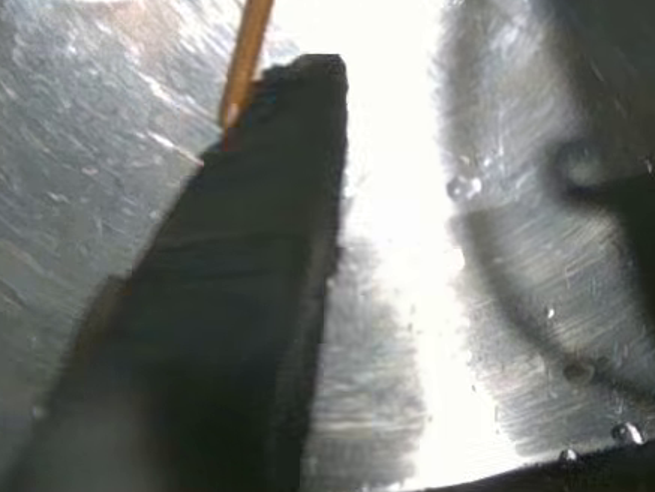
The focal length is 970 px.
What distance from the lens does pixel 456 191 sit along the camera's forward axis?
0.942 ft

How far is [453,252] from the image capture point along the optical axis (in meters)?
0.297

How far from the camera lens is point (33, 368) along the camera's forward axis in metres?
0.325

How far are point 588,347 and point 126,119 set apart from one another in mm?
160

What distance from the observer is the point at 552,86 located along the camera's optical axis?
269 mm

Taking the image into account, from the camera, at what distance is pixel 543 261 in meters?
0.296

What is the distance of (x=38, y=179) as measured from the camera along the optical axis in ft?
0.954

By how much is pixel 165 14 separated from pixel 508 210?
0.114 m

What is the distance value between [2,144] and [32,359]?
74 millimetres

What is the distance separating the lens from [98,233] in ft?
0.980

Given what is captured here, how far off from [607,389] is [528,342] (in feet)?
0.109

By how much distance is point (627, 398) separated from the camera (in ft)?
1.039

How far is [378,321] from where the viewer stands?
30.9 centimetres

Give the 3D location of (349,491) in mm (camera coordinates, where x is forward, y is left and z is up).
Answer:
(342, -9, -84)

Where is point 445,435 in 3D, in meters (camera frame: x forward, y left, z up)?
(0.328, -0.040, -0.063)

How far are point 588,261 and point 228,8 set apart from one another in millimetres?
132

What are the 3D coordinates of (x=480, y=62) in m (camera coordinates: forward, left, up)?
(0.267, -0.043, 0.053)
